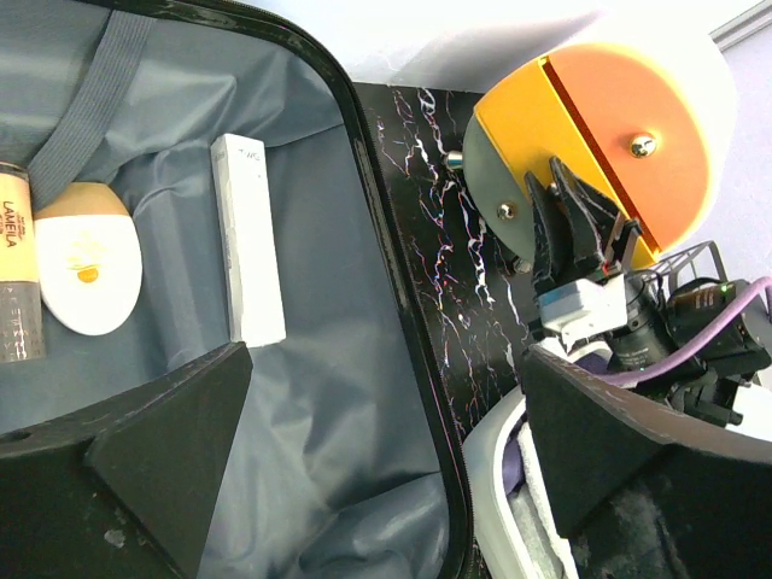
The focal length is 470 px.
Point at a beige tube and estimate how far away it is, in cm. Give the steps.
Position in the image: (19, 288)
Edges: (22, 169), (22, 360)
Span in the image = 360 − 169 = 191 px
Actual span ≈ 11.5 cm
Depth = focal length × actual span / span in the image = 470 × 11.5 / 191 = 28.3 cm
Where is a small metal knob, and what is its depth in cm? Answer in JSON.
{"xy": [644, 144], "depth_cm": 39.6}
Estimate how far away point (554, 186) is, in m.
0.43
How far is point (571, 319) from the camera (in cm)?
33.9
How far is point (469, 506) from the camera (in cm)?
31.3
